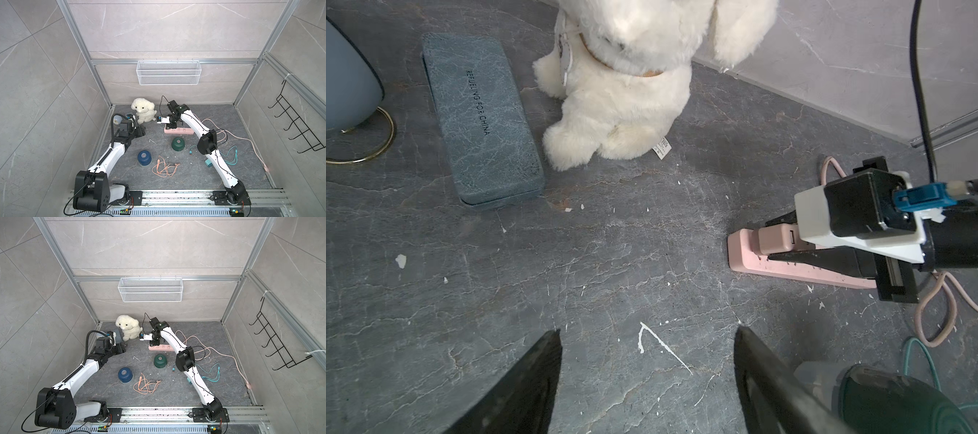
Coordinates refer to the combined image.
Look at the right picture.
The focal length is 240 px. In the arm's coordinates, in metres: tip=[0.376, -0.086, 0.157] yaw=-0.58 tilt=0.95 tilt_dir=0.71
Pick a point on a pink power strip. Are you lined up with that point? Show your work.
Pink power strip: at (745, 259)
Spot straight below the gripper: (590, 334)
Gap right in the image: about 0.162 m
Gap up in the image: about 0.069 m
Image right, in the arm's axes = (cos(yaw), sin(yaw)) = (cos(-0.58), sin(-0.58)) = (0.836, -0.548)
Image up, in the arm's axes = (-sin(yaw), cos(yaw)) = (0.548, 0.836)
Move = gap right * image right + gap up * image up = 0.162 * (0.836, -0.548) + 0.069 * (0.548, 0.836) = (0.173, -0.031) m
New position = tip + move = (0.376, -0.086) + (0.173, -0.031) = (0.549, -0.117) m
Distance to move = sqrt(0.173^2 + (-0.031)^2) = 0.176 m
Lined up (within 0.02 m)? 0.176 >= 0.02, so no
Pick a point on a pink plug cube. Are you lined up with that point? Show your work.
Pink plug cube: at (776, 239)
Spot straight below the gripper: (590, 334)
Gap right in the image: about 0.173 m
Gap up in the image: about 0.082 m
Image right, in the arm's axes = (cos(yaw), sin(yaw)) = (cos(-0.58), sin(-0.58)) = (0.836, -0.548)
Image up, in the arm's axes = (-sin(yaw), cos(yaw)) = (0.548, 0.836)
Move = gap right * image right + gap up * image up = 0.173 * (0.836, -0.548) + 0.082 * (0.548, 0.836) = (0.190, -0.026) m
New position = tip + move = (0.376, -0.086) + (0.190, -0.026) = (0.566, -0.112) m
Distance to move = sqrt(0.190^2 + (-0.026)^2) = 0.192 m
Lined up (within 0.02 m)? 0.192 >= 0.02, so no
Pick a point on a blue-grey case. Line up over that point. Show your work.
Blue-grey case: at (480, 120)
Spot straight below the gripper: (590, 334)
Gap right in the image: about -0.115 m
Gap up in the image: about 0.160 m
Image right, in the arm's axes = (cos(yaw), sin(yaw)) = (cos(-0.58), sin(-0.58)) = (0.836, -0.548)
Image up, in the arm's axes = (-sin(yaw), cos(yaw)) = (0.548, 0.836)
Move = gap right * image right + gap up * image up = -0.115 * (0.836, -0.548) + 0.160 * (0.548, 0.836) = (-0.008, 0.197) m
New position = tip + move = (0.376, -0.086) + (-0.008, 0.197) = (0.368, 0.111) m
Distance to move = sqrt((-0.008)^2 + 0.197^2) = 0.197 m
Lined up before the move (within 0.02 m)? 0.197 >= 0.02, so no
